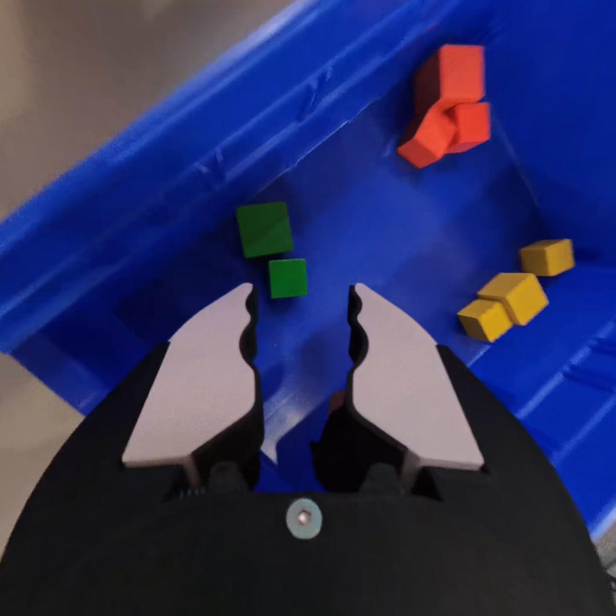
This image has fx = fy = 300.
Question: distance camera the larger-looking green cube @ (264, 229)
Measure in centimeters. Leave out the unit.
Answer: 15.6

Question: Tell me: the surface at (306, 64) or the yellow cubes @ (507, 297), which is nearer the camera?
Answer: surface at (306, 64)

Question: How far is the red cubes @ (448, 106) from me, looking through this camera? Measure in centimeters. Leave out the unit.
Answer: 17.4

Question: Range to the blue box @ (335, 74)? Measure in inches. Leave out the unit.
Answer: 4.4

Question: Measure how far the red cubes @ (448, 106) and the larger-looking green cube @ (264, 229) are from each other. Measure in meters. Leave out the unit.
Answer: 0.128

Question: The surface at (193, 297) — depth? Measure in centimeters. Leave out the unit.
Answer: 17.4

